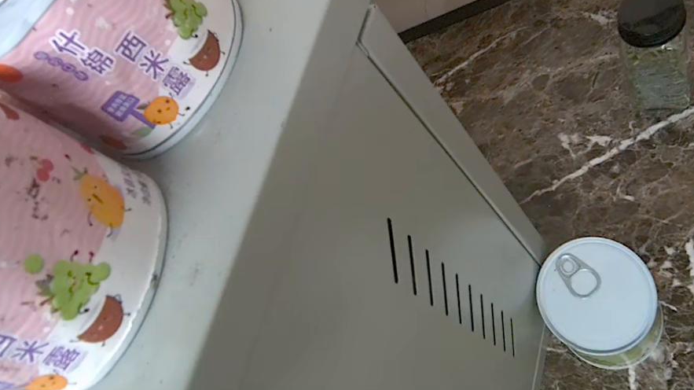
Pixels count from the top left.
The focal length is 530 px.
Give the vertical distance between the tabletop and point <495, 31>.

Approximately 0.0 cm.

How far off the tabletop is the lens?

Approximately 45.7 cm.

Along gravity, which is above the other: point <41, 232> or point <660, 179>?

Point <41, 232>.

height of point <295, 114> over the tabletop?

Approximately 34.6 cm.

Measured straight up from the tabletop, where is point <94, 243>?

Approximately 37.5 cm.

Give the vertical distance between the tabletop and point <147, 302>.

Approximately 35.2 cm.

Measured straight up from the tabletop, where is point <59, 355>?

Approximately 36.7 cm.

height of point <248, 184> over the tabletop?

Approximately 35.0 cm.

